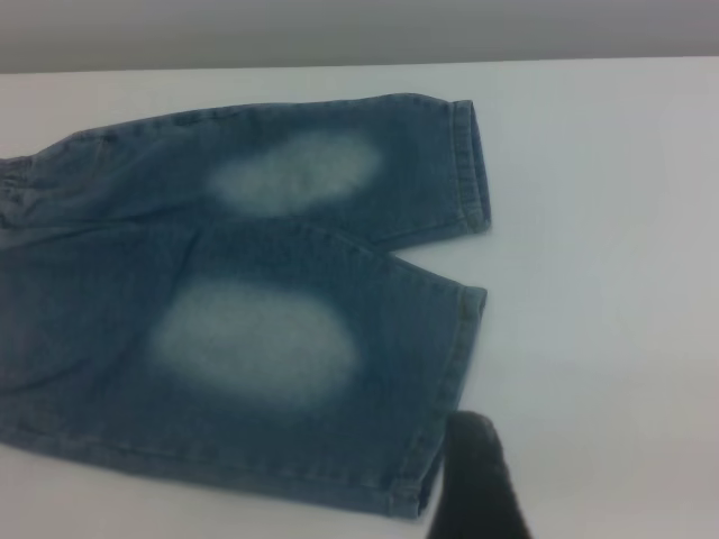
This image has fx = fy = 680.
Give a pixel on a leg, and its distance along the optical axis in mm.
(258, 349), 514 mm
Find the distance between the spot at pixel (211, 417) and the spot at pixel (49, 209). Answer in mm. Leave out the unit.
296
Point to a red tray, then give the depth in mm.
Not in this picture
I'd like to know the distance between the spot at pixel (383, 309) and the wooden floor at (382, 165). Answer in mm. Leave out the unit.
Not in view
